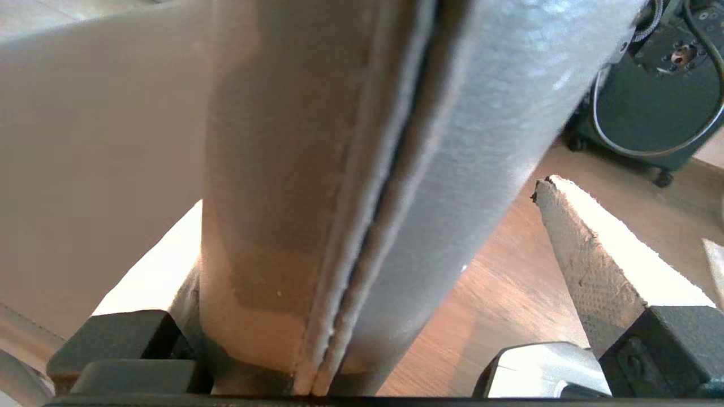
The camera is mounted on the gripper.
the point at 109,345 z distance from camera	7.4 centimetres.
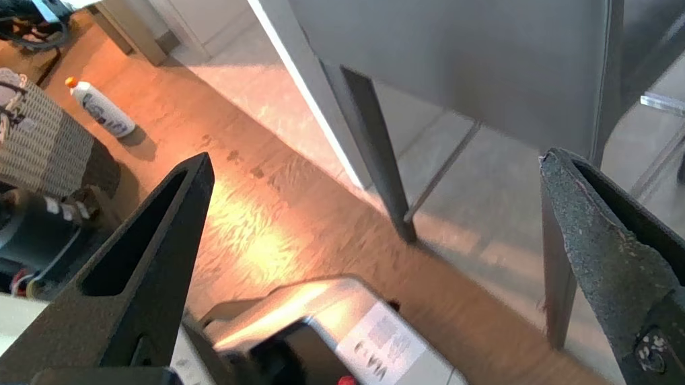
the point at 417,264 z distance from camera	91.0 centimetres.
